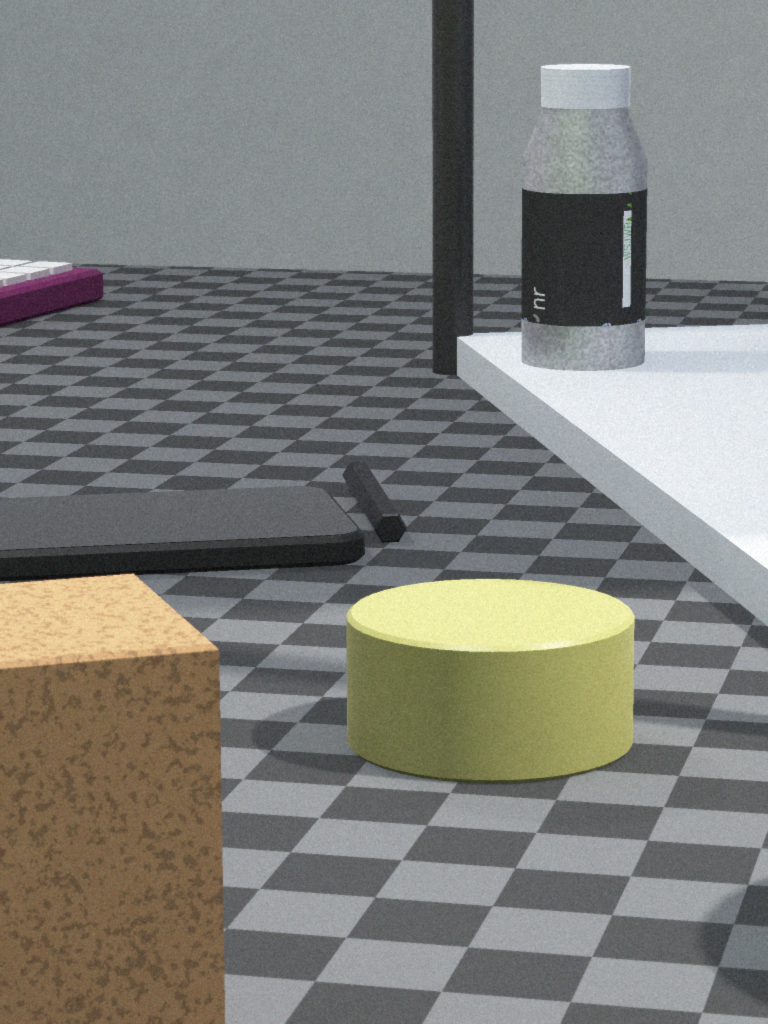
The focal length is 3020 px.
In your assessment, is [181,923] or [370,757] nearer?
[181,923]

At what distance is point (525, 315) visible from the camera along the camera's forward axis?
3.363 ft

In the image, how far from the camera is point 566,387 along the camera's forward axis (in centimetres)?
98.2

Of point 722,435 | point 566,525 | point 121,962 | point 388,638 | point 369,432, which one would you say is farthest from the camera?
point 369,432

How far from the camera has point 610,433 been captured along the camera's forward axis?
901 millimetres

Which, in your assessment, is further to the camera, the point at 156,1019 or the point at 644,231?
the point at 644,231

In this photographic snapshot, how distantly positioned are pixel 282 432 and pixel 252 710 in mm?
334

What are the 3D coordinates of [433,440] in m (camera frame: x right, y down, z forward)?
(0.016, -0.023, 0.968)

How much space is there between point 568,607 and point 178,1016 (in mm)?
215

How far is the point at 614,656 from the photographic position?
2.000 ft

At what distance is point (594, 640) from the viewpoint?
604 mm

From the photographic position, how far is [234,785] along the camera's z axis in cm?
60.2

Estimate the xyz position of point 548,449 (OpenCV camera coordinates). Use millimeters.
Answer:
(52, -20, 952)

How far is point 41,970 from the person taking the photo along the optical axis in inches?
16.62

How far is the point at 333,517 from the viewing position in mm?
813

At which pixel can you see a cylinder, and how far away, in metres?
(490, 680), 0.597 metres

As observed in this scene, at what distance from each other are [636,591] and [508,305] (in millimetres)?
517

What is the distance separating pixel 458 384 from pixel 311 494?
23.8cm
